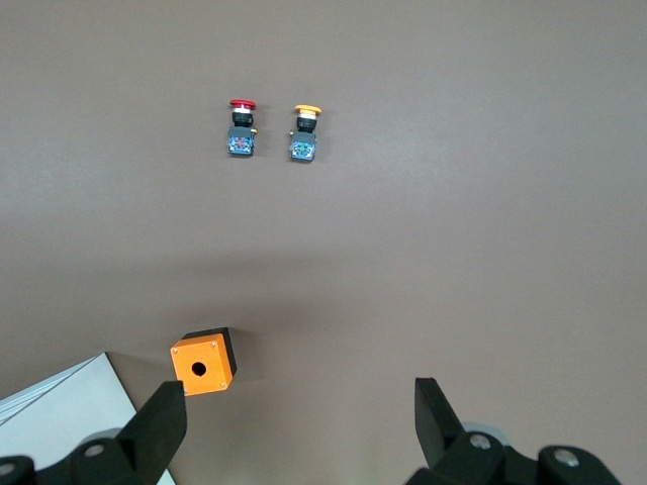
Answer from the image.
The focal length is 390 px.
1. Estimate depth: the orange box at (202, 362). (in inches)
22.6in.
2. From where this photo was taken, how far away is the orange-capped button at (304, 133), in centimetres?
56.9cm or so.
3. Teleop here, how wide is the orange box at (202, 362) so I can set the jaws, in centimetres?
Around 8.6cm, I'd say.
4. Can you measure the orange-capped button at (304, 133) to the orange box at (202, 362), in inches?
Best guess: 14.5in.
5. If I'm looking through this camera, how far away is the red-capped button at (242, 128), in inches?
Somewhere near 22.3in.
